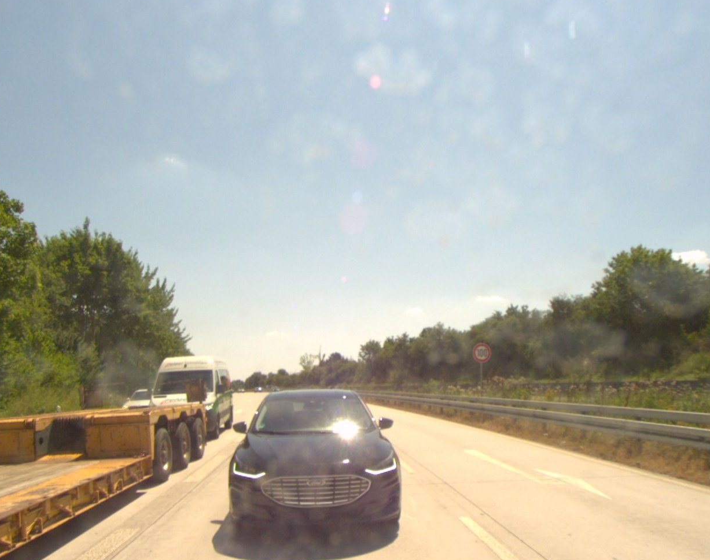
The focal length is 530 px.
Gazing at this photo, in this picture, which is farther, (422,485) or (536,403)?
(536,403)

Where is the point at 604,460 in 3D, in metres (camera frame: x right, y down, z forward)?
(4.66, 3.40, 9.65)

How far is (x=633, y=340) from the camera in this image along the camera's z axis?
124 feet

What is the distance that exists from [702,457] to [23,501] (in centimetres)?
905

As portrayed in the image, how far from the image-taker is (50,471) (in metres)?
7.20

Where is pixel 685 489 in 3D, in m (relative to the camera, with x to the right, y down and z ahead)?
(4.73, 3.01, 7.36)

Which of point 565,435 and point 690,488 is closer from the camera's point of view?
point 690,488

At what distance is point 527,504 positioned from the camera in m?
6.66

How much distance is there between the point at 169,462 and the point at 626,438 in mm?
8238

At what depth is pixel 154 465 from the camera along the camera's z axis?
7606 millimetres

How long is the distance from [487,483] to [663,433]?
428 cm

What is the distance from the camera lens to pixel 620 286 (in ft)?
132

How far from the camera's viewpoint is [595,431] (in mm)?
10723

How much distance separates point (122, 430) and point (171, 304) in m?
36.7

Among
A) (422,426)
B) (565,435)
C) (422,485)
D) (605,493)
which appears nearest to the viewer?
(605,493)

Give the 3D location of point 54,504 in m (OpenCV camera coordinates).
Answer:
(-3.06, 2.25, 4.84)

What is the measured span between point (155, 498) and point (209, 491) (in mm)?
836

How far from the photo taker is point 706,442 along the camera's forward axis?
7.69m

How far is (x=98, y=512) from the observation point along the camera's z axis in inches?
218

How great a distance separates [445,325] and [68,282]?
5262 cm

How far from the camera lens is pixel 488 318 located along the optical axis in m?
60.6

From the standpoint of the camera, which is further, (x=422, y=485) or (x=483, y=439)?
(x=483, y=439)

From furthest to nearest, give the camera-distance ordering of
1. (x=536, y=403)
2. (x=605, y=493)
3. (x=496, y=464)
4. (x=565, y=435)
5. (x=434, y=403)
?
(x=434, y=403), (x=536, y=403), (x=565, y=435), (x=496, y=464), (x=605, y=493)
